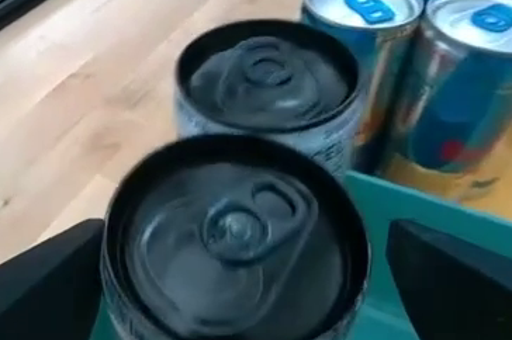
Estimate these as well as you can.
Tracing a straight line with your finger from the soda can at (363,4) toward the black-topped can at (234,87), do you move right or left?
left

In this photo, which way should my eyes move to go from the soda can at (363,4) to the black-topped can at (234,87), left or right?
left

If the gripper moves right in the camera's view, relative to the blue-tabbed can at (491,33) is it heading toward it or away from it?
toward it

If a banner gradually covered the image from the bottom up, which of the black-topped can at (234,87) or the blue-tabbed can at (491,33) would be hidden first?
the black-topped can

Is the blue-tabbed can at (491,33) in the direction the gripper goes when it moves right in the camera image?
yes

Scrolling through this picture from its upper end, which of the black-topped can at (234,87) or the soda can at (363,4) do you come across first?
the soda can

